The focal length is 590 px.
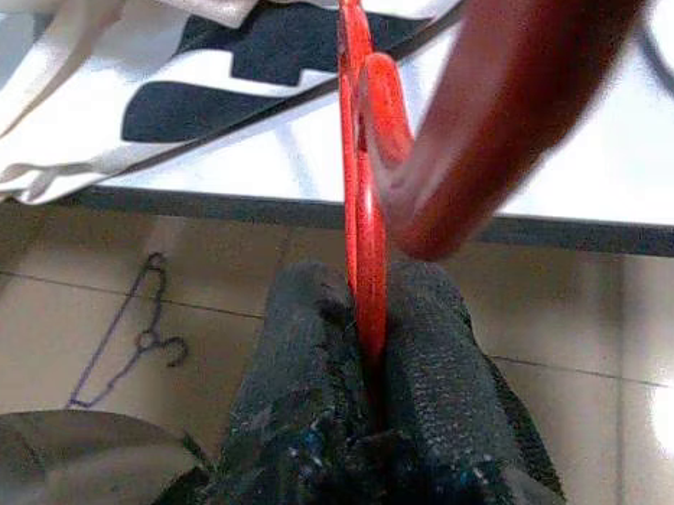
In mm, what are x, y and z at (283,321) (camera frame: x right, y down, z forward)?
(-7, 8, 72)

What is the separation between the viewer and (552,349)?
84.0 centimetres

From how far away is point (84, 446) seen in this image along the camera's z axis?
412mm

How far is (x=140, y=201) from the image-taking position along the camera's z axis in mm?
208

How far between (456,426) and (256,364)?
0.02 meters

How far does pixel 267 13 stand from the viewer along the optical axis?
0.20 meters

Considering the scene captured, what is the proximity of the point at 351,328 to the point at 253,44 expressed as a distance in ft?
0.49

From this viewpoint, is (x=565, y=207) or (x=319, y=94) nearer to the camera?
(x=565, y=207)

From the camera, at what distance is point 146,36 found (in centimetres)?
21.9

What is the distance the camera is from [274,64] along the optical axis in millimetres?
199

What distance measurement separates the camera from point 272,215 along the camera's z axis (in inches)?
7.62

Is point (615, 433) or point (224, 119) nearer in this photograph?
point (224, 119)

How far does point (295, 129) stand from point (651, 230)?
115 mm

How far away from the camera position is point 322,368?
2.51 inches

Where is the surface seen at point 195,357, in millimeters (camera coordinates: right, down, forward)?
(-229, 169, 939)

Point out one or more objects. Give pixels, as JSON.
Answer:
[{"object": "red hanger", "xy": [354, 153]}]

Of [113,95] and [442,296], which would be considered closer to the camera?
[442,296]
